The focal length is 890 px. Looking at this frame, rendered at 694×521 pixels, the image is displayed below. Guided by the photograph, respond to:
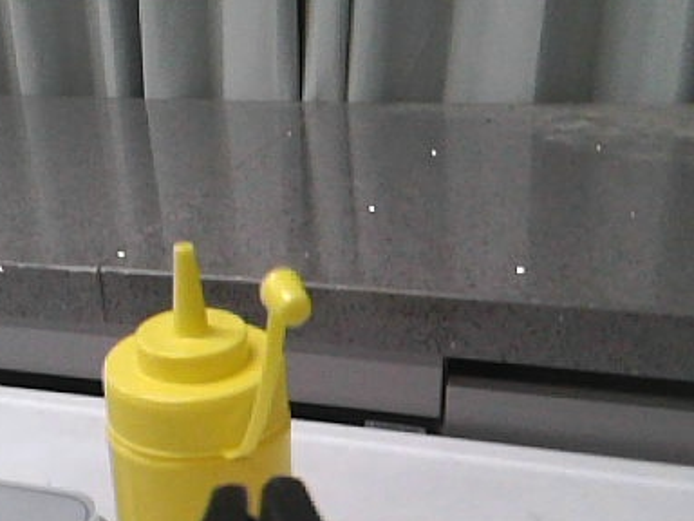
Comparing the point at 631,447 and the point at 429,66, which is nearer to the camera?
the point at 631,447

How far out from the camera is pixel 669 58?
1075 mm

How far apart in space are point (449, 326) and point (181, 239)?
0.699ft

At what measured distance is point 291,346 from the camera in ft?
1.887

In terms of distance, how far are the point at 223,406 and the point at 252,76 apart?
0.931 m

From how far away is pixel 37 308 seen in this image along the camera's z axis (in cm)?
59.4

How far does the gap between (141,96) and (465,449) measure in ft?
2.716

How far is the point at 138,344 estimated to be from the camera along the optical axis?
0.289 meters

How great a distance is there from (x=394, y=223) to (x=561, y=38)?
21.20 inches

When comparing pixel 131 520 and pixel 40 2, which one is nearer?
pixel 131 520

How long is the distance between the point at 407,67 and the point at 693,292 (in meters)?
0.680

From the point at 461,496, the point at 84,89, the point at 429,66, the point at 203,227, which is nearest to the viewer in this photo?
the point at 461,496

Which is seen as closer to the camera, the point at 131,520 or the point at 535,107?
the point at 131,520

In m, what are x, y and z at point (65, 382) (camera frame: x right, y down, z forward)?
(-0.204, 0.088, 0.627)

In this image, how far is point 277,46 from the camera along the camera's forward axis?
1127mm

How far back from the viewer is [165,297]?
0.572 m

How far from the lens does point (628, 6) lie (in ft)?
3.608

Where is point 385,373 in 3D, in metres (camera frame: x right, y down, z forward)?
(0.025, 0.072, 0.568)

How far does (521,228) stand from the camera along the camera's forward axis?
2.126 ft

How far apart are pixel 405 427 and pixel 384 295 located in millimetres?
96

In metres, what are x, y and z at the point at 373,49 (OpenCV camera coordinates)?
(0.031, -0.257, 1.117)

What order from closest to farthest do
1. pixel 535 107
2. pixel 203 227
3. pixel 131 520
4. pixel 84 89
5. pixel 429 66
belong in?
1. pixel 131 520
2. pixel 203 227
3. pixel 535 107
4. pixel 429 66
5. pixel 84 89

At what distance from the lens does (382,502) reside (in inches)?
19.54
